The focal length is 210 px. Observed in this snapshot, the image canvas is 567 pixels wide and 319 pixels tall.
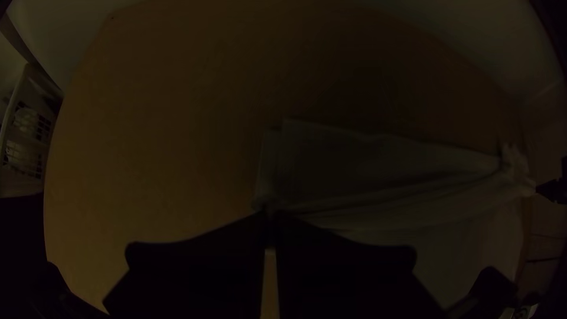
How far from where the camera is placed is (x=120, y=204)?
5.49 inches

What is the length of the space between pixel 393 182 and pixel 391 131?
0.194 feet

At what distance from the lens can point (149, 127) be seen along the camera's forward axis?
15.7 centimetres

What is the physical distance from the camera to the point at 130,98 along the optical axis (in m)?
0.162

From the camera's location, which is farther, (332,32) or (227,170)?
(332,32)

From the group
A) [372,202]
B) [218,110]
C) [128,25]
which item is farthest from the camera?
[128,25]

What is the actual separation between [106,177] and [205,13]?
219 millimetres

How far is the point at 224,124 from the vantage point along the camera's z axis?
16.2cm

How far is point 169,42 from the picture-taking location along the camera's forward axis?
0.592ft

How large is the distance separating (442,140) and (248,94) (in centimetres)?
22.9

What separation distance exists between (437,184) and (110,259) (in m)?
0.312

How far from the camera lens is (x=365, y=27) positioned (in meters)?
0.213

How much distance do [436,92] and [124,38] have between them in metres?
0.429

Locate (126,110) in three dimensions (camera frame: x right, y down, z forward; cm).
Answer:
(-14.1, -5.0, 15.9)

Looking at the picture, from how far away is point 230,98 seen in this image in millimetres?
168

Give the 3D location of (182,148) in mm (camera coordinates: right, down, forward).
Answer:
(-71, -11, 155)

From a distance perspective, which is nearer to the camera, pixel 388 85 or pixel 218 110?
pixel 218 110

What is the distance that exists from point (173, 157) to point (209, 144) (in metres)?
0.032

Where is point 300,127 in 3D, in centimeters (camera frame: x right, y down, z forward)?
(2.3, -2.6, 15.4)

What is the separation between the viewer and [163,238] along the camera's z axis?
137mm

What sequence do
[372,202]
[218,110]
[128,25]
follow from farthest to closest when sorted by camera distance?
1. [128,25]
2. [218,110]
3. [372,202]

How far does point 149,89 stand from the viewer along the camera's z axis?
0.165m

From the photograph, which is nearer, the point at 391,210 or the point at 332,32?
the point at 391,210
